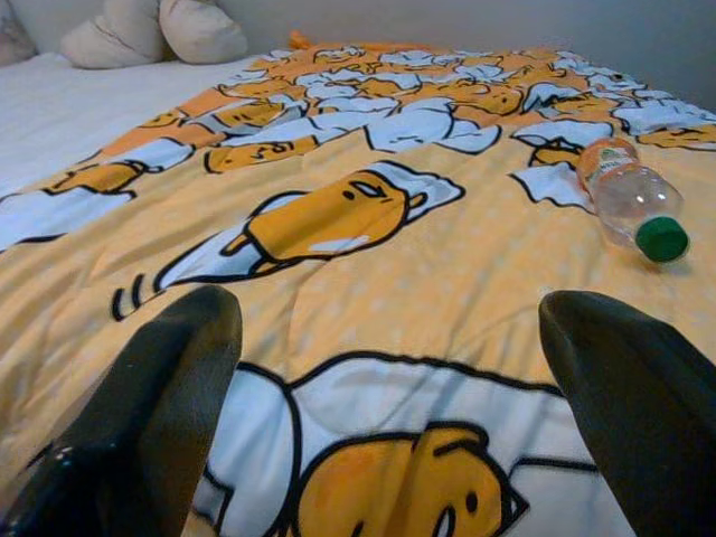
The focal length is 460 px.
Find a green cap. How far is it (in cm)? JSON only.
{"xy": [662, 239], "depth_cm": 31.3}
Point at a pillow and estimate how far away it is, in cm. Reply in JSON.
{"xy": [199, 33], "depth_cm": 115.9}
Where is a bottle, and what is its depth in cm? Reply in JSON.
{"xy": [638, 206], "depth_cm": 34.7}
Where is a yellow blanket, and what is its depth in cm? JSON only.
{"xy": [388, 207], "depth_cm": 40.6}
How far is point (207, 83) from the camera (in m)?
0.958
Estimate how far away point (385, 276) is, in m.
0.332
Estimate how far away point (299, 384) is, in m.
0.280
